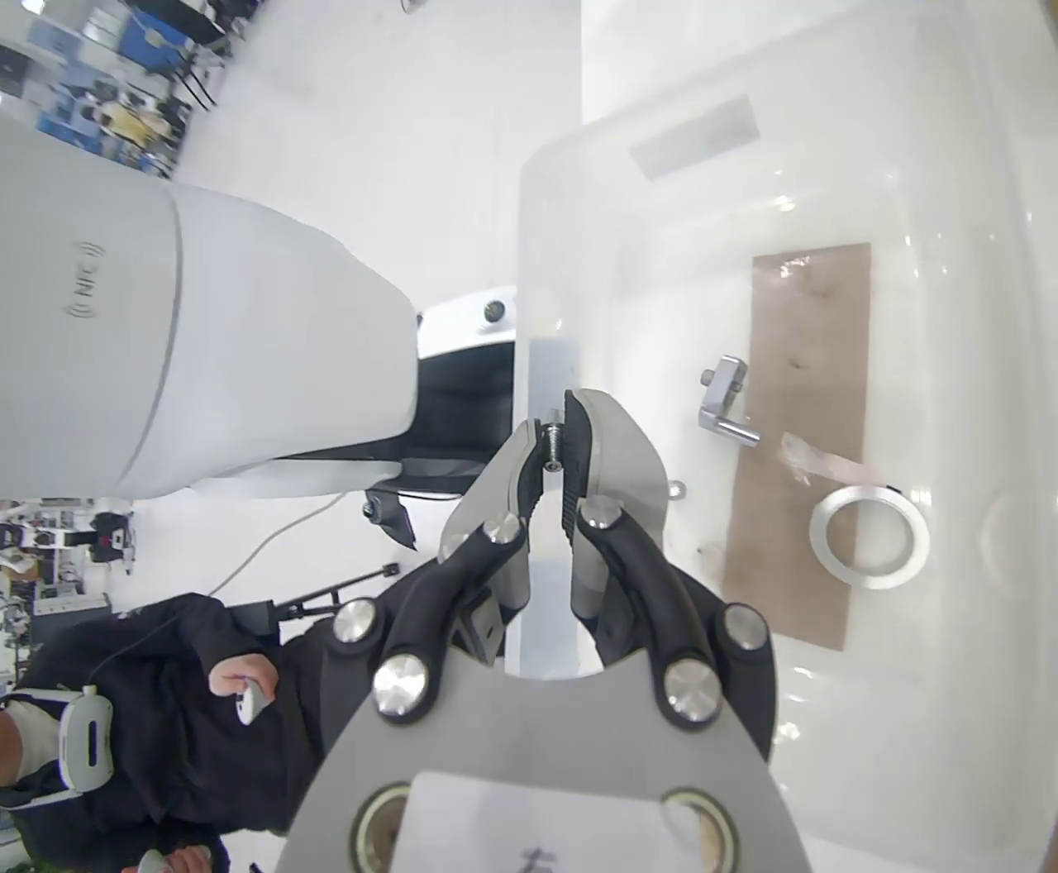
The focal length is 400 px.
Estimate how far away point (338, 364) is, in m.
0.29
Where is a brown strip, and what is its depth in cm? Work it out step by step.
Location: (806, 383)
Endpoints: (782, 633), (817, 249)
Apparent size = √((817 − 782)² + (633 − 249)²) = 386 px
Real size ≈ 21.4 cm
Distance from the camera = focal length × real size ÷ apparent size = 400 × 21.4 ÷ 386 = 22.2 cm
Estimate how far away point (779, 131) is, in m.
0.21
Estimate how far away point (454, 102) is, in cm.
151.0
